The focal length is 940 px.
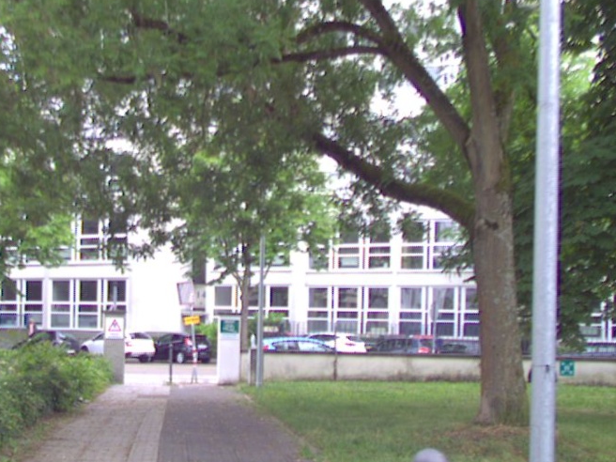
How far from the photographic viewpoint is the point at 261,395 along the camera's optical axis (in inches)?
686

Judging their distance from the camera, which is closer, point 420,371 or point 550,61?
point 550,61

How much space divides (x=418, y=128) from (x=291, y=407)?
4504 millimetres

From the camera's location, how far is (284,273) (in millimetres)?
55680

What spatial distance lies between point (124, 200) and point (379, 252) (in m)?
39.9

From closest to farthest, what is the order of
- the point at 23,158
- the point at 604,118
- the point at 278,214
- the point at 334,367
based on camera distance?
the point at 23,158 → the point at 604,118 → the point at 278,214 → the point at 334,367

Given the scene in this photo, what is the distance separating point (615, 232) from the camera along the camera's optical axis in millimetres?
14697

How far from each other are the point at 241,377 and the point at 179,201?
686cm

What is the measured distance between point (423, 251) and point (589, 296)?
44.2 meters

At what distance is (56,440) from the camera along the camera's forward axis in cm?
957

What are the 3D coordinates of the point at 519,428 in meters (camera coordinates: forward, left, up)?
(10.75, -2.30, -2.15)

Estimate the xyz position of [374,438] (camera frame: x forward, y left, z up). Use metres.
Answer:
(10.19, -0.70, -2.18)

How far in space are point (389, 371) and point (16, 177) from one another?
43.7 feet

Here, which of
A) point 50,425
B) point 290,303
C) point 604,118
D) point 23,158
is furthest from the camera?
point 290,303

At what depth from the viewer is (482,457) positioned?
9664mm

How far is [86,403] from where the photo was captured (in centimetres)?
1494

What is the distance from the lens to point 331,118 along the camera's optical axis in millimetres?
15147

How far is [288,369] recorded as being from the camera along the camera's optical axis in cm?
2451

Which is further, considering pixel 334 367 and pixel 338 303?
pixel 338 303

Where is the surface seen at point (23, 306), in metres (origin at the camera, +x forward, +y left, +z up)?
(52.87, 16.63, -4.18)

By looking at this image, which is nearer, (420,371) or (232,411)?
(232,411)

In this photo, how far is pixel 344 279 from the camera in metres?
56.3

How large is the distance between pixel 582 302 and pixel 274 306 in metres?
41.3
